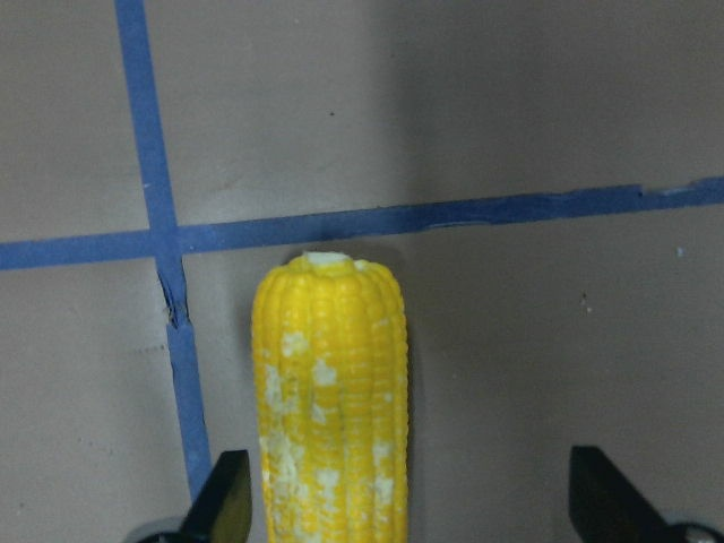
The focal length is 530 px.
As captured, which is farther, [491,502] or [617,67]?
[491,502]

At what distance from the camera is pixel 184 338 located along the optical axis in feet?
0.679

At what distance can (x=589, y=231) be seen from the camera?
199 mm

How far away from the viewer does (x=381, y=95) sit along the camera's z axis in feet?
0.635

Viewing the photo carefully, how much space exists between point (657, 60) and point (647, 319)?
9.7 cm

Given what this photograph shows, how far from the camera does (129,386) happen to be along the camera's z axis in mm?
210

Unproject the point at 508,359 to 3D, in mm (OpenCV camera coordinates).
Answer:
(54, 35, 208)

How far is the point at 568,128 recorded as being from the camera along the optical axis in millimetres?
197

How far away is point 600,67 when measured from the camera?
0.193m

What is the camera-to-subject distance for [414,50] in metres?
0.191

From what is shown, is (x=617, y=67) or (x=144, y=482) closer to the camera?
(x=617, y=67)

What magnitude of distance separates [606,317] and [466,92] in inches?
4.01

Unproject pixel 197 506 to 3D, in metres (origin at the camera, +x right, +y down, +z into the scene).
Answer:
(-0.038, 0.051, 0.115)

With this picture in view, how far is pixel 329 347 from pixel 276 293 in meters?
0.024

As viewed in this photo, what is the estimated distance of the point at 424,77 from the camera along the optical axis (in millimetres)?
193

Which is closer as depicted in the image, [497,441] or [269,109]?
[269,109]

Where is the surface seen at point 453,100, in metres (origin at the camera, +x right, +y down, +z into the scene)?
(0.030, -0.062, 0.195)

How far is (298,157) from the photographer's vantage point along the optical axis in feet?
0.646

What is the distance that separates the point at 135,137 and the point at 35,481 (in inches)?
5.75

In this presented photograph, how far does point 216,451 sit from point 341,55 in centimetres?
16.2

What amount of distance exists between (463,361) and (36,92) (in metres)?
0.187
